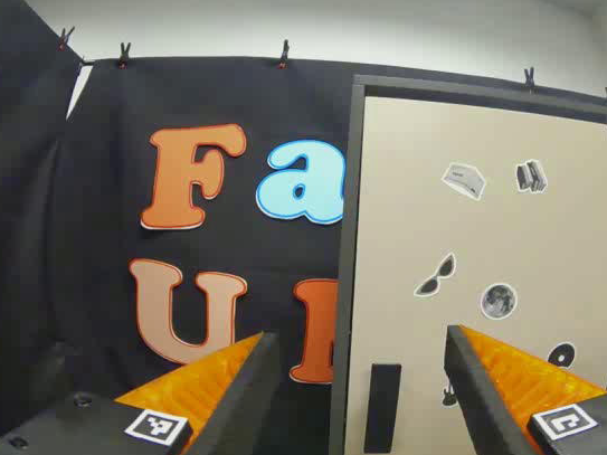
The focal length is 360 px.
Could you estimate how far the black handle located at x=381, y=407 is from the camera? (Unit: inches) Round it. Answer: 13
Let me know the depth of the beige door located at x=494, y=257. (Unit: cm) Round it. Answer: 36
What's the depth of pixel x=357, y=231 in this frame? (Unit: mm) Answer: 394
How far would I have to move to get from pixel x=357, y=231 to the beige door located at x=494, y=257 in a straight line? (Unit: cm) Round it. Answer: 16
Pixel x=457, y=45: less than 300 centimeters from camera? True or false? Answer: True.
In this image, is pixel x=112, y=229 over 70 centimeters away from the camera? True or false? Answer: True.
